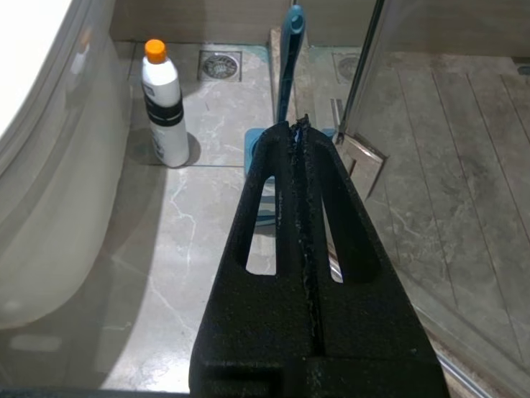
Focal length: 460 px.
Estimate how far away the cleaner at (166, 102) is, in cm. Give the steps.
Actual size: about 6.1 cm
Opposite edges: (145, 106), (181, 100)
Size in pixels = sqrt((181 - 145)^2 + (106 - 100)^2) = 36 px
Depth = focal length * actual size / size in pixels = 460 * 6.1 / 36 = 77.9 cm
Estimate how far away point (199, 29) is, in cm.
108.0
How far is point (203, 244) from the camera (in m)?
0.805
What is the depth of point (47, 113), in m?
0.453
